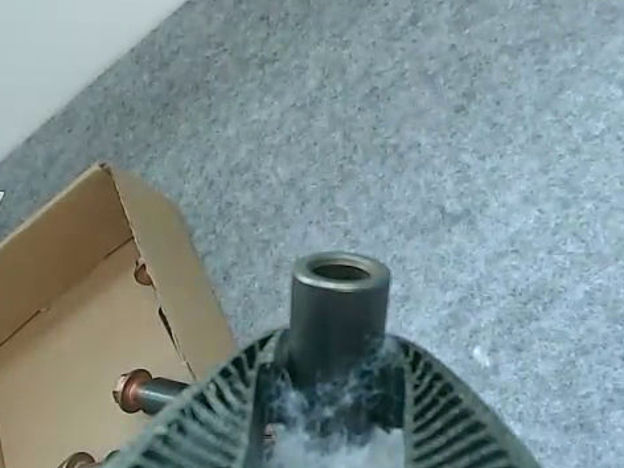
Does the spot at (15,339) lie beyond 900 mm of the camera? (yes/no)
No.
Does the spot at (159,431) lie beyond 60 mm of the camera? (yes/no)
Yes.
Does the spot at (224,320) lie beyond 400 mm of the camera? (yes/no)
No.
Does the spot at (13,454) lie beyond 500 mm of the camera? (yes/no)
No.
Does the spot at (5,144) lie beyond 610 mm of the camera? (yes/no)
No.
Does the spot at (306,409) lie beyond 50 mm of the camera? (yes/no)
Yes.
